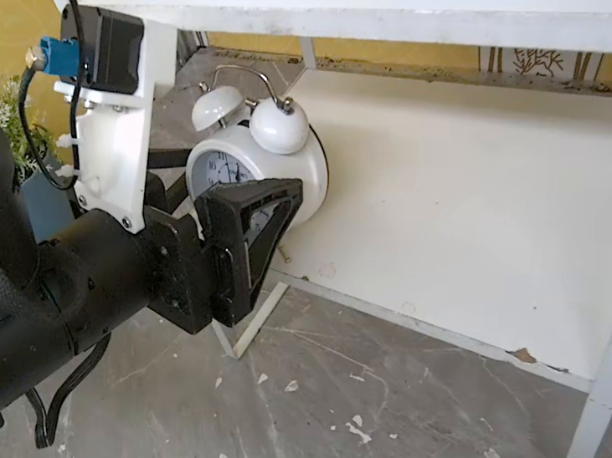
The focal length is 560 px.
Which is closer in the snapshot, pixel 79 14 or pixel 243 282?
pixel 79 14

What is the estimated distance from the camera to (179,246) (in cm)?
26.9

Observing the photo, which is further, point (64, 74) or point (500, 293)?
point (500, 293)

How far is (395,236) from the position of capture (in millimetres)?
393

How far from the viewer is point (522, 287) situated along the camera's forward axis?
354 mm

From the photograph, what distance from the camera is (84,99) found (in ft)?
0.774

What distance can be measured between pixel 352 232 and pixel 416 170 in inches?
2.54

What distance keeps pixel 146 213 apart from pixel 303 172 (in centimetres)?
12.7

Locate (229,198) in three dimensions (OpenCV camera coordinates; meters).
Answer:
(-0.039, -0.013, 0.286)

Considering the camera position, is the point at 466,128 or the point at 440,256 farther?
the point at 466,128

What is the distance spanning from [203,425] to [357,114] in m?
0.280

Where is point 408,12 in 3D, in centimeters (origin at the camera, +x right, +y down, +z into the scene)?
(3.2, -7.0, 22.9)

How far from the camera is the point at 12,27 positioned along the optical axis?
2.474 ft

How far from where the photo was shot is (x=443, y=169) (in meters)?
0.429

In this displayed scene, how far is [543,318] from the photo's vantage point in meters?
0.339

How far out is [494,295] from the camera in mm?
353

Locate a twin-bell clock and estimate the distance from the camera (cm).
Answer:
[258,153], 34.7 cm

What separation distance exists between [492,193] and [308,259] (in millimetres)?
120
